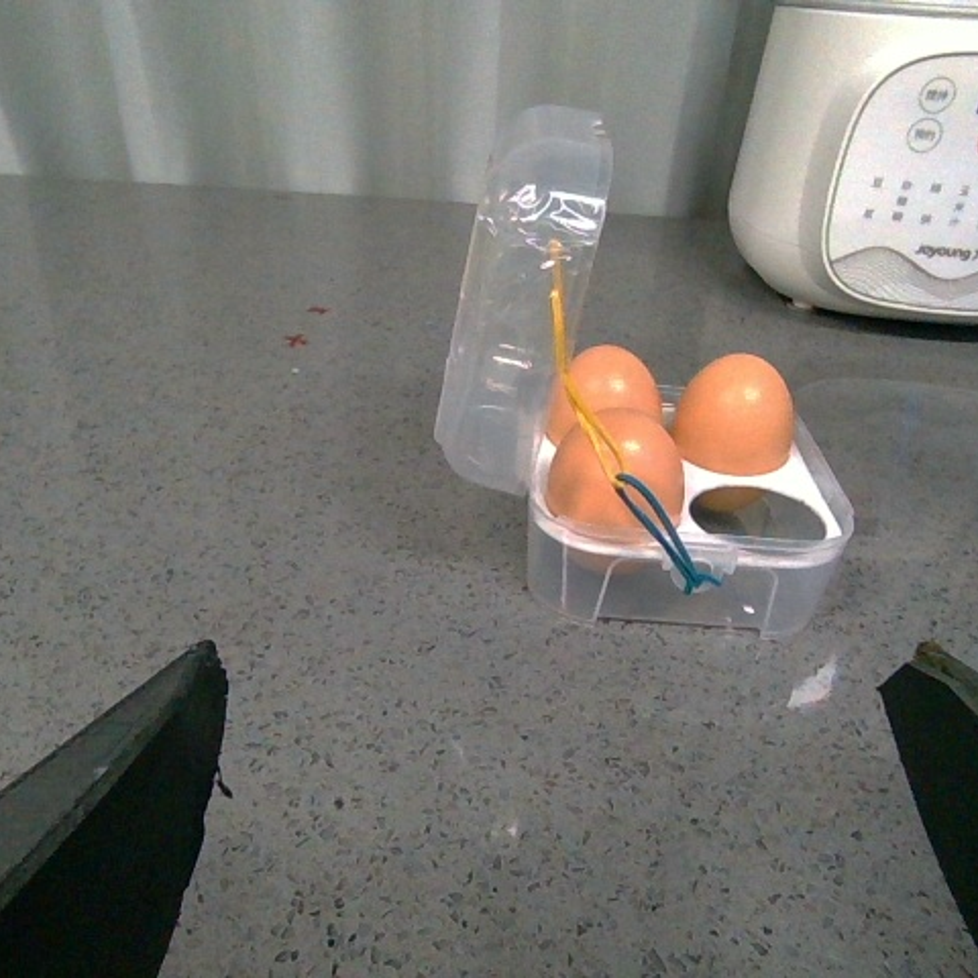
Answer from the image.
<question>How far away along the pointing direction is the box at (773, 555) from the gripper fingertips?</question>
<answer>The box at (773, 555) is 11.9 cm ahead.</answer>
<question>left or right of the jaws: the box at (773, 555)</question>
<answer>Hmm, right.</answer>
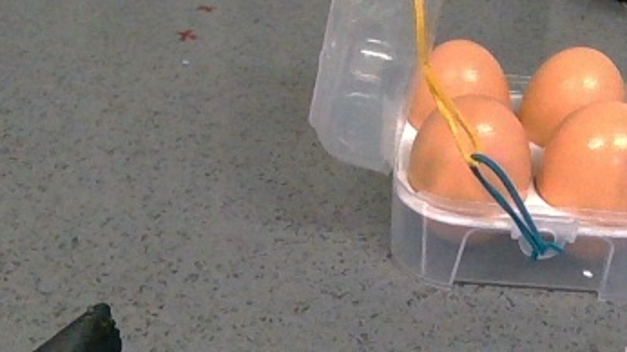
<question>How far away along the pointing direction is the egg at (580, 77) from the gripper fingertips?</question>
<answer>The egg at (580, 77) is 18.1 cm ahead.</answer>
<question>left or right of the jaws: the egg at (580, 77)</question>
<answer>Hmm, right.</answer>
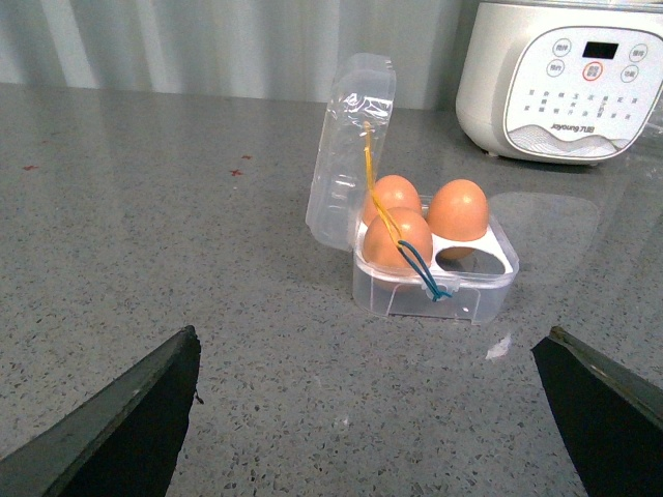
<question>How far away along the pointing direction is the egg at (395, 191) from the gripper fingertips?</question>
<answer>The egg at (395, 191) is 17.9 cm ahead.</answer>
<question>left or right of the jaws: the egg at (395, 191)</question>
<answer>Hmm, right.</answer>
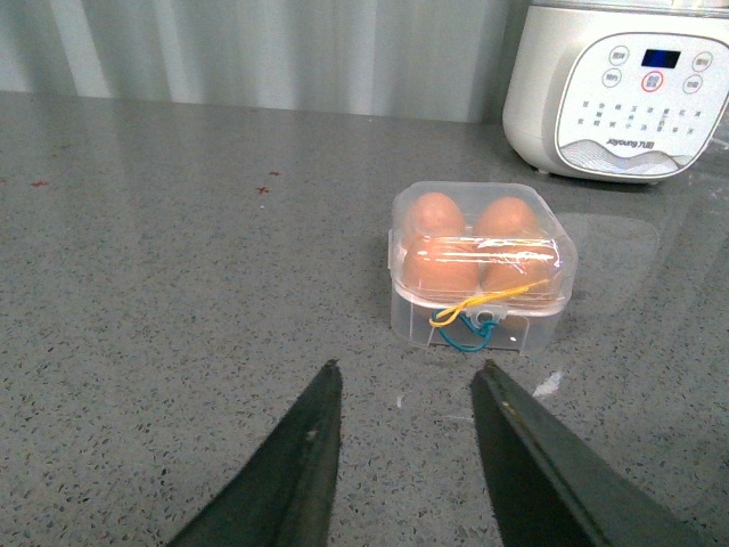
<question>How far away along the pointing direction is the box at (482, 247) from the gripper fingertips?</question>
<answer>The box at (482, 247) is 13.5 cm ahead.</answer>
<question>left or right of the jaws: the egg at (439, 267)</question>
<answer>Hmm, right.</answer>
